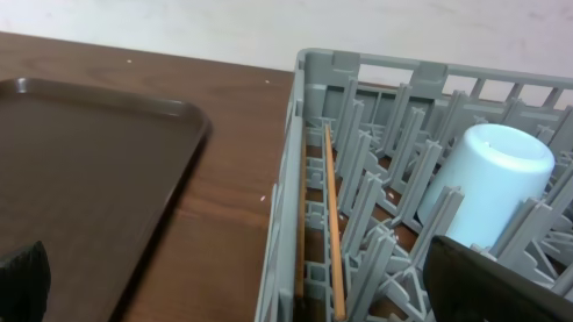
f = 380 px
Q: Find the left/right offset of the chopsticks at pixel column 332, row 215 relative to the tips of the gripper.
A: right 8.3 centimetres
Q: After going 30 centimetres forward, am I still short of the chopsticks at pixel column 332, row 215?
A: nope
